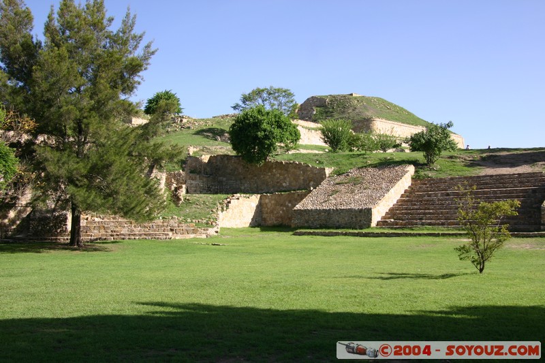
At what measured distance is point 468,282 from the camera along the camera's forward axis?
11008 millimetres

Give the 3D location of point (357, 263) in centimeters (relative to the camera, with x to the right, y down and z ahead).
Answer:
(226, 220, 1529)

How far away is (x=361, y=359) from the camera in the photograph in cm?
573

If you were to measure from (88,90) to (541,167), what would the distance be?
2210 cm

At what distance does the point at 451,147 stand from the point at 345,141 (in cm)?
919

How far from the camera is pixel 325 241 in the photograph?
2259 cm

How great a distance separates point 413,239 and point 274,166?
52.3 ft

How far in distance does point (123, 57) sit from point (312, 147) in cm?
2724

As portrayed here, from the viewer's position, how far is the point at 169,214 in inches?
1142

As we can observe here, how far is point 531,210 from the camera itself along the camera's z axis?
77.1 feet

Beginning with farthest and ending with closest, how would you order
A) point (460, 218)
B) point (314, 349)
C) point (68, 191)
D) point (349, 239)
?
point (349, 239)
point (68, 191)
point (460, 218)
point (314, 349)

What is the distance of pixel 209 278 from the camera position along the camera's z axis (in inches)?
478

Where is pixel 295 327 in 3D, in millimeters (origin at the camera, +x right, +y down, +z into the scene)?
(281, 1796, 7070)

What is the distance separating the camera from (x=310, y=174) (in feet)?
114

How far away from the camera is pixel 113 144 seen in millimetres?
20734

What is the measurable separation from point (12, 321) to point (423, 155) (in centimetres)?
3065

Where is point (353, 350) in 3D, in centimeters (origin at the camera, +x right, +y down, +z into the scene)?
(83, 173, 587)

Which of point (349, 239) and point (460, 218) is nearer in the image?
point (460, 218)

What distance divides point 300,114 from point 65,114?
56.0m

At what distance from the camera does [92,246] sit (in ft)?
69.3

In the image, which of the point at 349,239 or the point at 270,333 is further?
the point at 349,239

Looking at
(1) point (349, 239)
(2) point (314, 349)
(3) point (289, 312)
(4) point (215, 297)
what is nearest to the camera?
(2) point (314, 349)

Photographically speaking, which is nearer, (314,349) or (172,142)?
(314,349)
